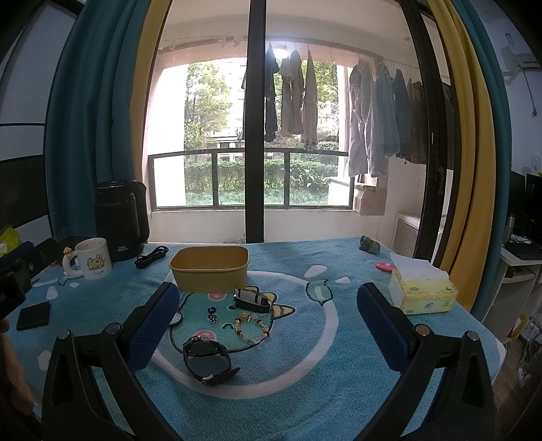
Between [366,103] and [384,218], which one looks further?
[384,218]

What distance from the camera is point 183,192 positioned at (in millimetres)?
2025

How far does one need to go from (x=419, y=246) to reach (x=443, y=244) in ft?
0.424

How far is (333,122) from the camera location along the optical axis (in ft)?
5.713

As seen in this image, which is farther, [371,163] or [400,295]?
[371,163]

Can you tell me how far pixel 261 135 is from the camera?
24.91 inches

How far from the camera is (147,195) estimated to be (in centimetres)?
193.0

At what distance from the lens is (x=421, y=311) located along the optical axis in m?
0.257

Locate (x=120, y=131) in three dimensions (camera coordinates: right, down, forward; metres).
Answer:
(-0.438, -0.274, 0.448)

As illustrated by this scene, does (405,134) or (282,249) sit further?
(405,134)

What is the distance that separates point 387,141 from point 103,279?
1488mm

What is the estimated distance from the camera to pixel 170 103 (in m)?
1.744

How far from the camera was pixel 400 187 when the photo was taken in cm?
193.7

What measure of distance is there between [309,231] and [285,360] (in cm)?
192.7

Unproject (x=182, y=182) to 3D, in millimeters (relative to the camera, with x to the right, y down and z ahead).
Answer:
(-897, -439, 1997)

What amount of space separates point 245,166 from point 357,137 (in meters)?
1.138

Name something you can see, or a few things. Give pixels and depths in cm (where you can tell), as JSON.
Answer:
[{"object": "bead bracelet", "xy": [252, 326]}, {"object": "yellow tub", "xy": [209, 273], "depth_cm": 35.4}, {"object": "black wristwatch", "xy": [207, 358], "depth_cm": 22.3}, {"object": "black banded watch", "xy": [252, 301]}]

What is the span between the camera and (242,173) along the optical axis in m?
2.005
